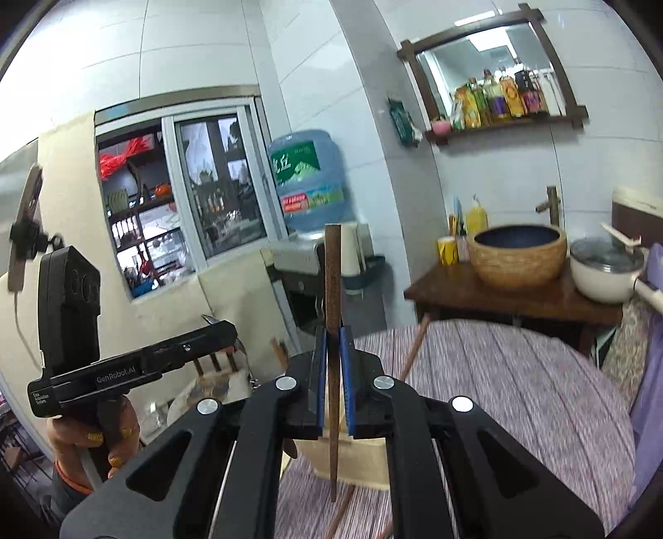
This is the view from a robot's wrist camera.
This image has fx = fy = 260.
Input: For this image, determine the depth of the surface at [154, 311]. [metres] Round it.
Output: Approximately 0.79 m.
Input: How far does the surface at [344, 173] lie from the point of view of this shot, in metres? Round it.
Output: Looks like 0.99 m.
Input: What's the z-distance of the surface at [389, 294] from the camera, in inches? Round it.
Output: 42 in, roughly.
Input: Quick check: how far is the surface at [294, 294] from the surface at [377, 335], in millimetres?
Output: They're about 532 mm apart.
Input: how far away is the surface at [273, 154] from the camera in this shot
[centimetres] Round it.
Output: That's 88 cm.
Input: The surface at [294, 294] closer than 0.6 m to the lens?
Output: No.
